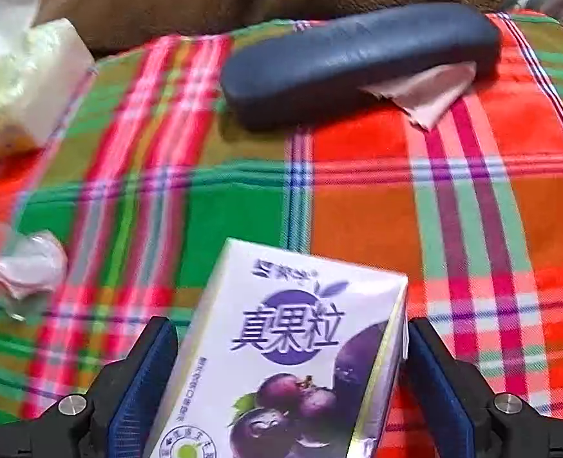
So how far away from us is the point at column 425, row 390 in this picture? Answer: approximately 9.2cm
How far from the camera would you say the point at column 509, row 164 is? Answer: approximately 14.7cm
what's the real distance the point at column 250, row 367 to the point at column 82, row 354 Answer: approximately 8.8cm
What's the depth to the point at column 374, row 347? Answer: approximately 8.6cm
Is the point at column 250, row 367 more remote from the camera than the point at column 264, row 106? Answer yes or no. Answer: no
